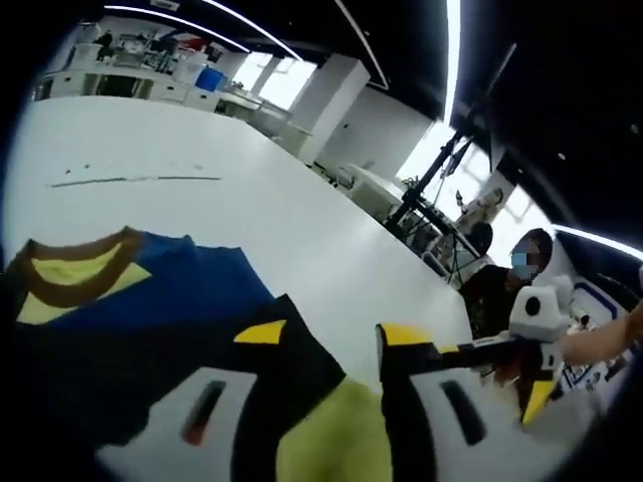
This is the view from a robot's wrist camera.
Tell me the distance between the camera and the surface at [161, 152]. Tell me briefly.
Looks like 10.3in.
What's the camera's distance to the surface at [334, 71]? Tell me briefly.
Somewhere near 135.2in.
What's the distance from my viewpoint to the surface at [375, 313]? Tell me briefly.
10.4in or so.
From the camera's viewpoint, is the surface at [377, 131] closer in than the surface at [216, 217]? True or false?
False
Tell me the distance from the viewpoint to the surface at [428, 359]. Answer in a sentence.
The depth is 2.5in.
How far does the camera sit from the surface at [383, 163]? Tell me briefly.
Approximately 177.1in.
